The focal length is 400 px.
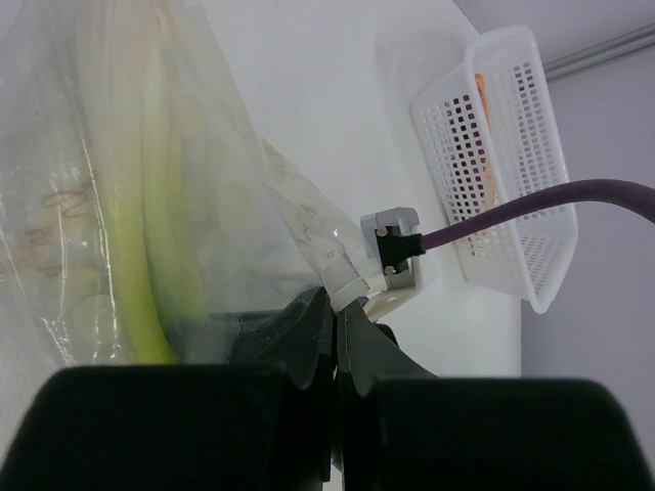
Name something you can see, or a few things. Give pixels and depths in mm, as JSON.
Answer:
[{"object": "bag", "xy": [93, 154], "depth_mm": 250}]

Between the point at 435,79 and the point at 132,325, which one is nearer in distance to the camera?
the point at 132,325

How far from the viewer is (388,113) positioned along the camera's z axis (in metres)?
0.486

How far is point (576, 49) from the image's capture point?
0.752 meters

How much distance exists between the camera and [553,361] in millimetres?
715

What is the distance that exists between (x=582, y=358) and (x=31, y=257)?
782mm

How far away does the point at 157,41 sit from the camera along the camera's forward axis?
0.290m

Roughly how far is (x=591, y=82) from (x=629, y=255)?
345 millimetres

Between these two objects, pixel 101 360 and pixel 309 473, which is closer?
pixel 309 473

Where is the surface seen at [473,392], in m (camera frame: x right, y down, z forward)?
(0.012, 0.012, 0.033)

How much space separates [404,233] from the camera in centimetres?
19.4

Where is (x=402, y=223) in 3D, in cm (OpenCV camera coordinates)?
(3.4, -1.1, 19.4)

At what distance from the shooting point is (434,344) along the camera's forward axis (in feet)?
1.682

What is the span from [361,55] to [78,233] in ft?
1.176

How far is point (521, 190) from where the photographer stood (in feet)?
2.221

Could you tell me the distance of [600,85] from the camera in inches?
29.46

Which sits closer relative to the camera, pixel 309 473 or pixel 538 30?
pixel 309 473

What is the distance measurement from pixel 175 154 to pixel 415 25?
1.390 feet
